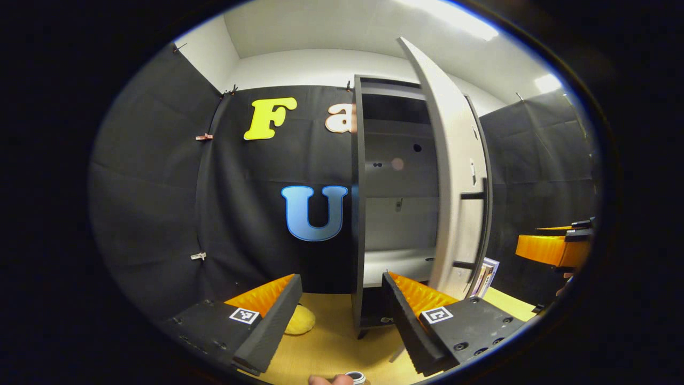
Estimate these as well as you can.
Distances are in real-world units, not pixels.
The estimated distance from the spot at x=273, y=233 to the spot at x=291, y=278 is 73 cm.
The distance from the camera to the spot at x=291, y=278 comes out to 13 cm.
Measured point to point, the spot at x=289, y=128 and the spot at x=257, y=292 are 91 cm apart.
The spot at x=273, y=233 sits 79 cm from the camera.
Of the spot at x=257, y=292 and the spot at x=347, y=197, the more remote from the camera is the spot at x=347, y=197.
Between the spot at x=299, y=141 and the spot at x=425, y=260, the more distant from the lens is the spot at x=299, y=141.
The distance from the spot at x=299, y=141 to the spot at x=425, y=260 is 83 cm.
